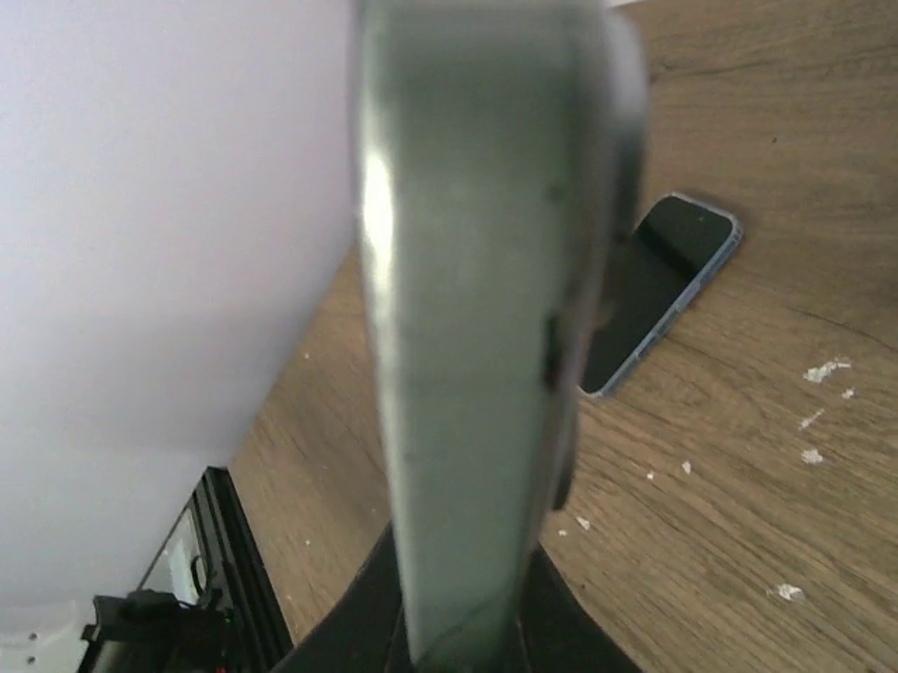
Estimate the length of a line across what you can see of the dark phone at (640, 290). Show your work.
Real size: about 12.5 cm
Opposite edges: (589, 350), (712, 206)
Size in the image = sqrt((712 - 589)^2 + (350 - 206)^2) = 189 px
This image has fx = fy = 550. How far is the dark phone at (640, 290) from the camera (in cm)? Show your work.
Distance = focal length * real size / size in the image = 550 * 12.5 / 189 = 36.4 cm
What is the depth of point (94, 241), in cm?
67.0
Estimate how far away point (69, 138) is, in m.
0.626
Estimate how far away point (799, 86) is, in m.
0.363
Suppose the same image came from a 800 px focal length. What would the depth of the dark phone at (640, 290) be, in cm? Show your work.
Distance = focal length * real size / size in the image = 800 * 12.5 / 189 = 52.9 cm
